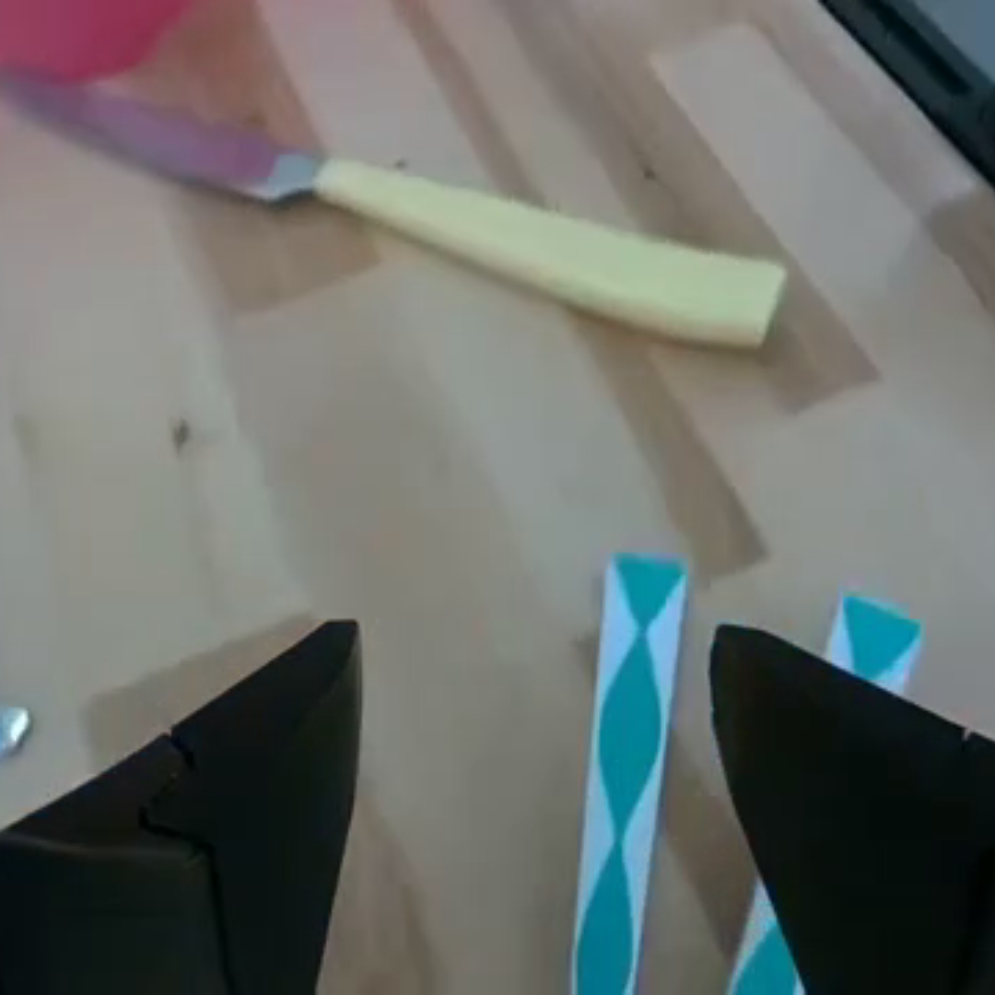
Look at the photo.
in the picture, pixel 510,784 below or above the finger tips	below
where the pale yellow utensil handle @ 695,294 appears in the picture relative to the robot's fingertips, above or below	above
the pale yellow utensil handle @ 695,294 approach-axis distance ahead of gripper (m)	0.10
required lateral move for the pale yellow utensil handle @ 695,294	right
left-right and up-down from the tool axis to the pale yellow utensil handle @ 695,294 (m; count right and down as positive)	(0.04, -0.03)
